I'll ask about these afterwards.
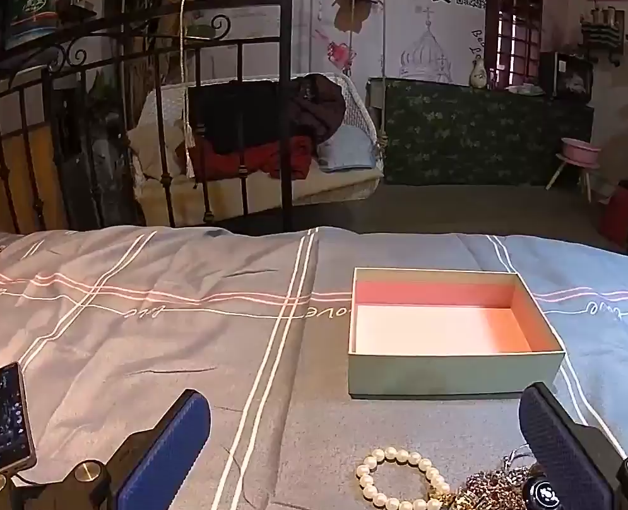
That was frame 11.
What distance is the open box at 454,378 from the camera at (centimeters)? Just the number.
31
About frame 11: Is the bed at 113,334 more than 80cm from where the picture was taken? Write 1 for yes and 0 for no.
0
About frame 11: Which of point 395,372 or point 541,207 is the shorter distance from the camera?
point 395,372
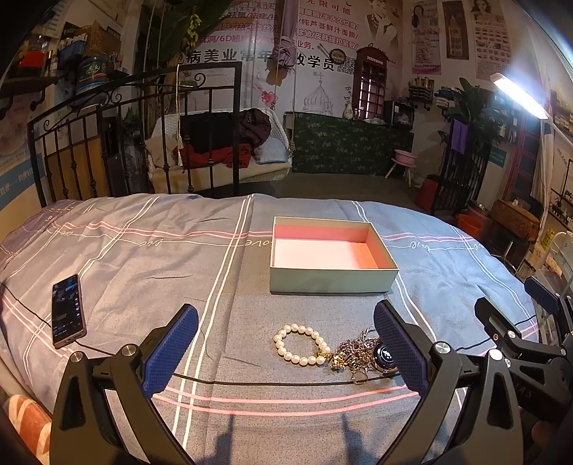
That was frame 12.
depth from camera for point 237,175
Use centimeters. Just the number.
105
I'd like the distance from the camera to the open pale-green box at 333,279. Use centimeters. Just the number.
31
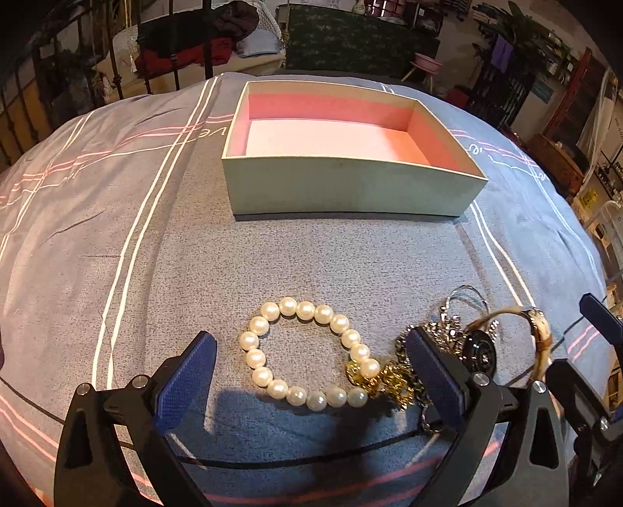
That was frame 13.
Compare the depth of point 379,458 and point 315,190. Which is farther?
point 315,190
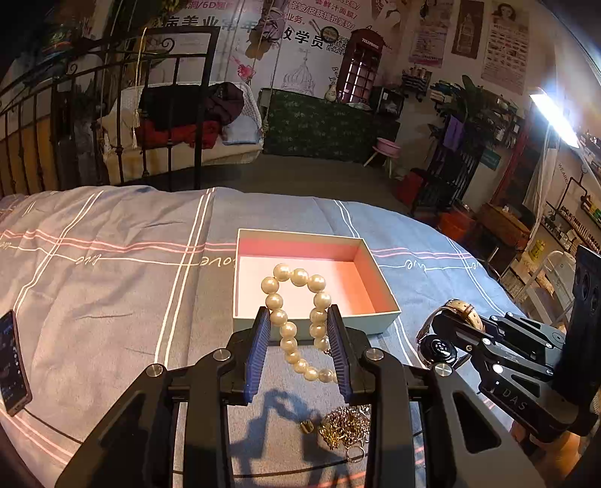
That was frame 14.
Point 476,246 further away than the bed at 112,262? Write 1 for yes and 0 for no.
1
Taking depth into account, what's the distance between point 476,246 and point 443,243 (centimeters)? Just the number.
197
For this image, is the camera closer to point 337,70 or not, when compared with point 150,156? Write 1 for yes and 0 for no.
0
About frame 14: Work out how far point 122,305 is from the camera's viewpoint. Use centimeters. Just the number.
24
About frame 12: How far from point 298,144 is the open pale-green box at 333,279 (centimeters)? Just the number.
240
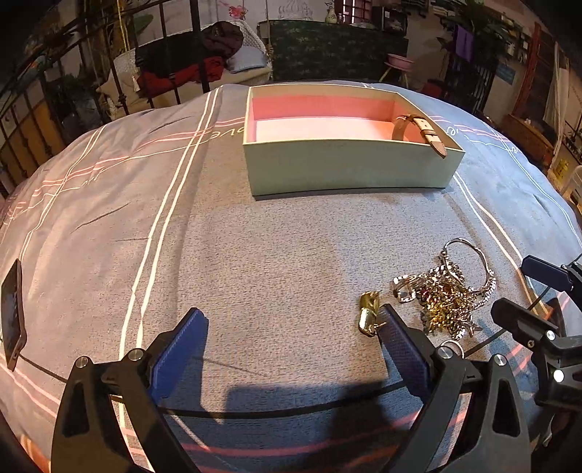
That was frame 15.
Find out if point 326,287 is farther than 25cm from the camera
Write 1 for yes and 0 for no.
0
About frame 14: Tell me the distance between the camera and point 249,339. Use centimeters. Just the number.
9
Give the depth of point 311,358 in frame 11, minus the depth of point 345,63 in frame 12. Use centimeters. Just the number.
-186
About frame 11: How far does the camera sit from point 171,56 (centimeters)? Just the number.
207
